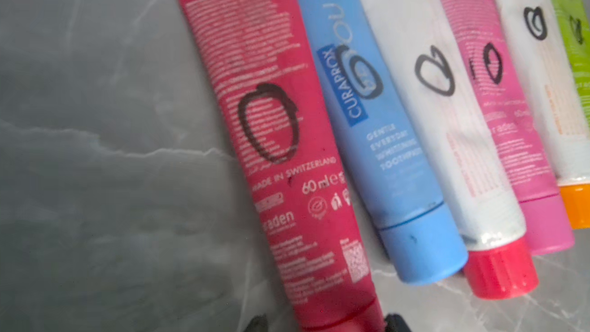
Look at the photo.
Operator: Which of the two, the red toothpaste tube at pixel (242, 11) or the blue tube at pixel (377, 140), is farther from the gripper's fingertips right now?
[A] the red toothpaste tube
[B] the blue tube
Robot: [A]
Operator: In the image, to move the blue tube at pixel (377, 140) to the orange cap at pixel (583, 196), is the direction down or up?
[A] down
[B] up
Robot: [A]
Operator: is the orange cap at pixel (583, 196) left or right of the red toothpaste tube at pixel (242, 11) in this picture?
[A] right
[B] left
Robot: [A]
